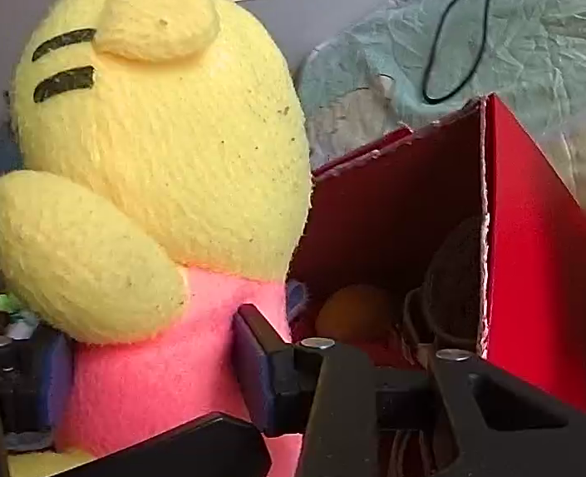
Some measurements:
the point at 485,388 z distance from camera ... 9 cm
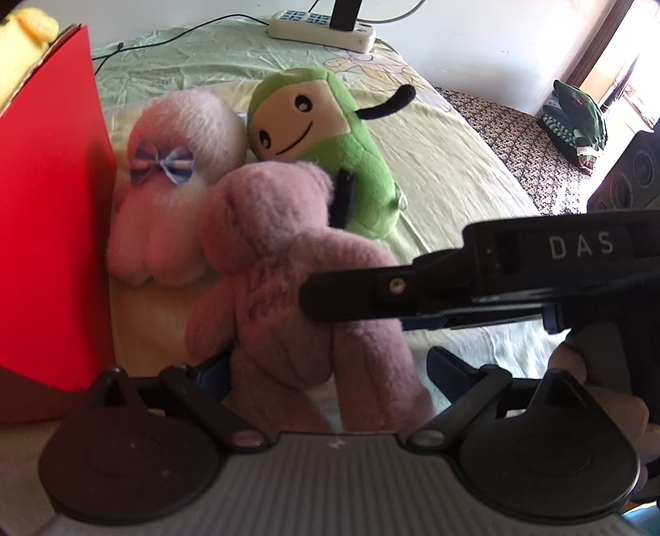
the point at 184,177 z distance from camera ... 14 cm
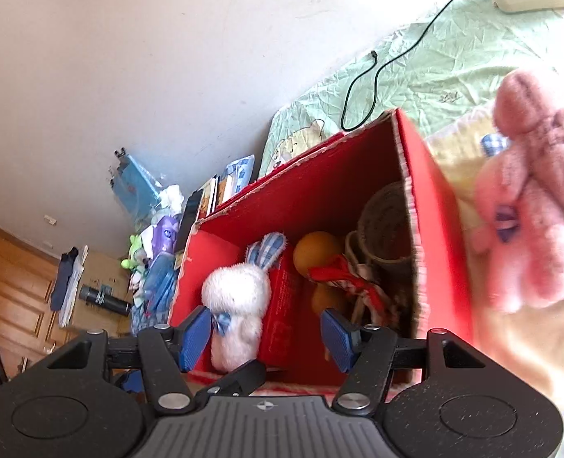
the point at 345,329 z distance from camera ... 10 cm
